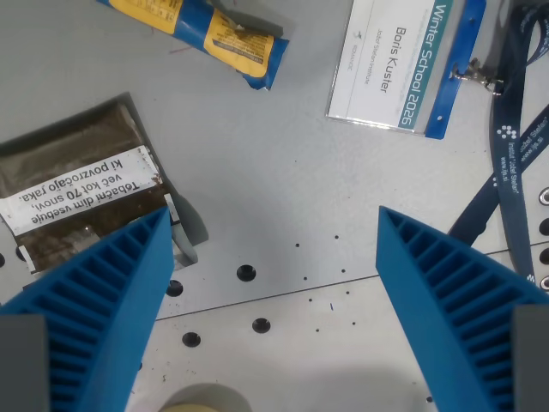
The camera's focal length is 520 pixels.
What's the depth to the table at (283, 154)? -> The depth is 43.5 cm.
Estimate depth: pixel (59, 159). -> Looks like 42.7 cm.
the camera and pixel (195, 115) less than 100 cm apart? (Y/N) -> Y
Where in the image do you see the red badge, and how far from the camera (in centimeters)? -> I can't spot any red badge.
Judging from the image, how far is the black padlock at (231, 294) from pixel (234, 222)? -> I can't tell, because I don't see any black padlock.
